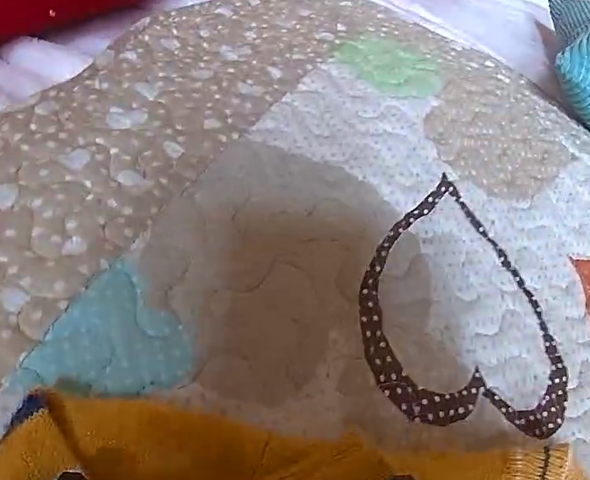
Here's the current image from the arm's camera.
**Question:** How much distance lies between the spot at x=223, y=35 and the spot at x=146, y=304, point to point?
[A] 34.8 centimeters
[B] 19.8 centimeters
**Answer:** [B] 19.8 centimeters

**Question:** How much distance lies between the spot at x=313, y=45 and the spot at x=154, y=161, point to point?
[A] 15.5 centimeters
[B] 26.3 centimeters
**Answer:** [A] 15.5 centimeters

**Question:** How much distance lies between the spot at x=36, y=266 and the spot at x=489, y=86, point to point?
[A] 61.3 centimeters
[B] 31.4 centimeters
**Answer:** [B] 31.4 centimeters

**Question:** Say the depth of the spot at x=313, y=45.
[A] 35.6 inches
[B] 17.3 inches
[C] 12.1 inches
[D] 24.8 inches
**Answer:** [C] 12.1 inches

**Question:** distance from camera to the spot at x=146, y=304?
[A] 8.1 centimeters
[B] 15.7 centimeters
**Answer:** [B] 15.7 centimeters

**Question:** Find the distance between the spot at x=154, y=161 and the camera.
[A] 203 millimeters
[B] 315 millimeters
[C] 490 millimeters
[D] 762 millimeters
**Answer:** [A] 203 millimeters

